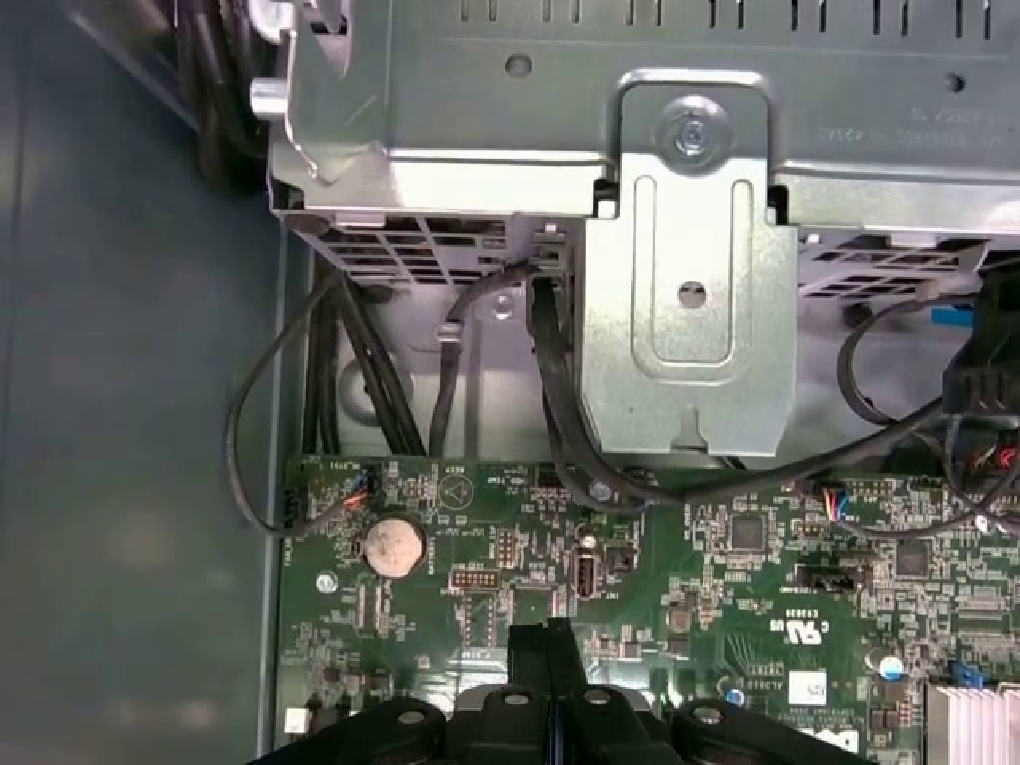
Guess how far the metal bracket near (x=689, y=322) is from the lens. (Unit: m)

I'd estimate 0.141 meters.

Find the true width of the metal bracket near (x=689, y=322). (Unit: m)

0.047 meters, roughly.

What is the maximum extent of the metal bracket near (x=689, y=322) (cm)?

I'd say 8.5 centimeters.

